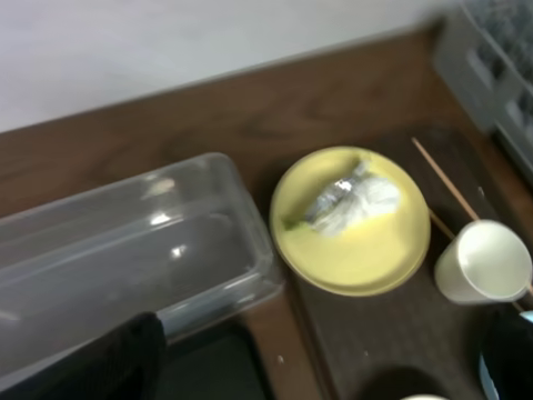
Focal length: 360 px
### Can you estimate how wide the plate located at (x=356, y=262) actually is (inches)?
7.4in

